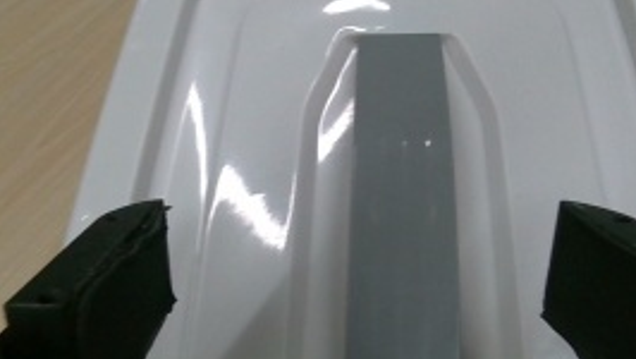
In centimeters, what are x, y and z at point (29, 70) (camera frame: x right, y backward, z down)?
(-18.9, -34.0, -7.1)

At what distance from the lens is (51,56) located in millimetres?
345

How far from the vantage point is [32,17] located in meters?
0.36

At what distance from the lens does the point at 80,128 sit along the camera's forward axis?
317mm

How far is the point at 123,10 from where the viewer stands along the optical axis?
36.0 cm

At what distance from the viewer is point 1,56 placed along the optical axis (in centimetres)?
34.9

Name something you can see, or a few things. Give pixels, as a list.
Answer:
- grey strip handle [400,242]

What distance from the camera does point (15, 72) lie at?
340 mm

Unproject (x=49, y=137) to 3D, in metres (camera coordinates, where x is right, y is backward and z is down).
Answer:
(-0.164, -0.314, -0.025)

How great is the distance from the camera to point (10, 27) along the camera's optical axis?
1.181 feet

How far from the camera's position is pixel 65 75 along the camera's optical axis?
13.26 inches
